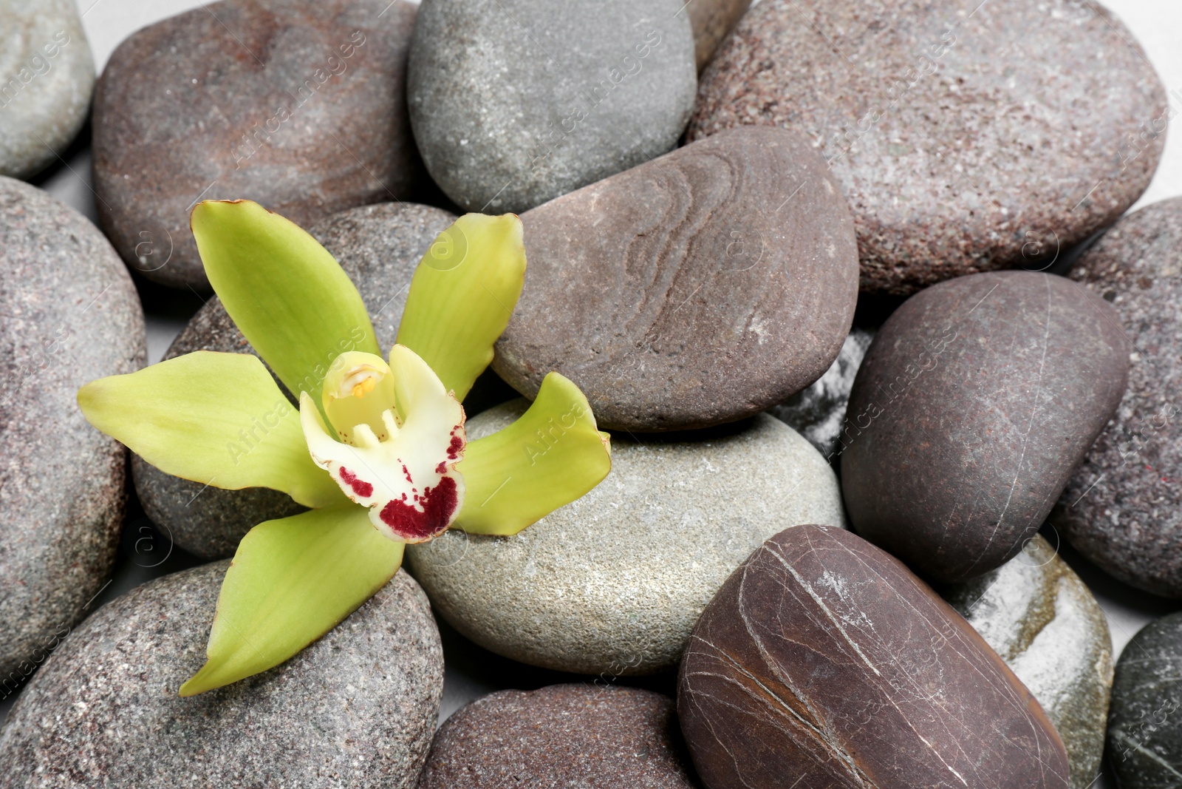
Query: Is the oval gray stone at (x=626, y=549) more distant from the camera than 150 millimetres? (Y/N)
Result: Y
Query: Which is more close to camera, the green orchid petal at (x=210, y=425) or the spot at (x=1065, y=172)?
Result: the green orchid petal at (x=210, y=425)
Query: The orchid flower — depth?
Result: 178 millimetres
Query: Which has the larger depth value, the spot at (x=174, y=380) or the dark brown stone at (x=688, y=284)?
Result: the dark brown stone at (x=688, y=284)
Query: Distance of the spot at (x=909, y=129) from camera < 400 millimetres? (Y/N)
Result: Y
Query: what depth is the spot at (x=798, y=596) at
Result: 182 millimetres
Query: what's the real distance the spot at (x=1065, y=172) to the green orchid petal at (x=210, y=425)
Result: 171 millimetres
